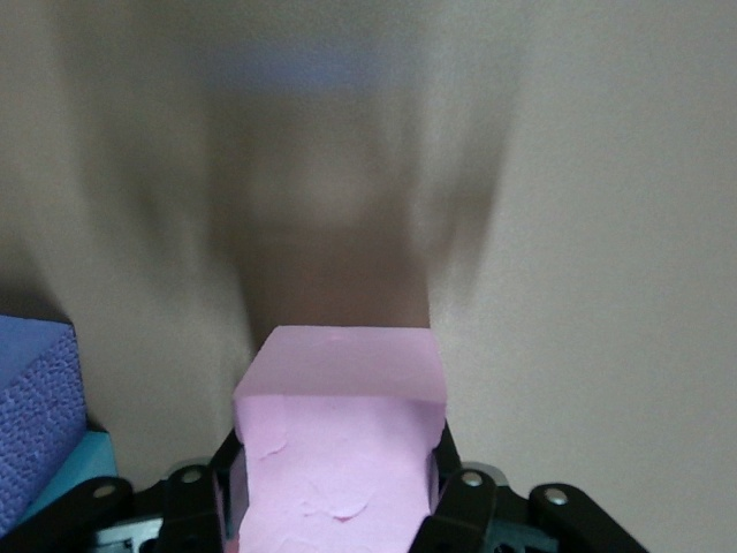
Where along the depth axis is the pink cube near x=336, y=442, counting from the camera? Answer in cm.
12.8 centimetres
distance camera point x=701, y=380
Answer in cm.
19.4 centimetres
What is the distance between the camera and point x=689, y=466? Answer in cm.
21.7 centimetres
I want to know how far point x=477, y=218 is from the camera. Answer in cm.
16.2 centimetres
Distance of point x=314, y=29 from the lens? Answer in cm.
13.6 centimetres
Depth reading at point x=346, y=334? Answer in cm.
17.3 centimetres
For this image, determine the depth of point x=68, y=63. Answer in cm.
14.0 centimetres
